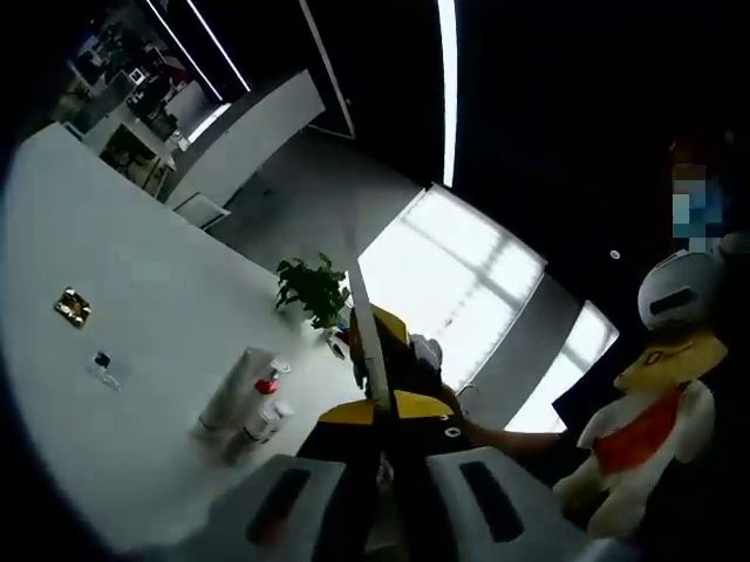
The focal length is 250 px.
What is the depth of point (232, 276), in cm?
93.9
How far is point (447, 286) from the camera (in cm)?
257.7
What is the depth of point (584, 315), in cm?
214.6
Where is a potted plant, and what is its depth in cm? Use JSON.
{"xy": [306, 286], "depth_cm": 104.8}
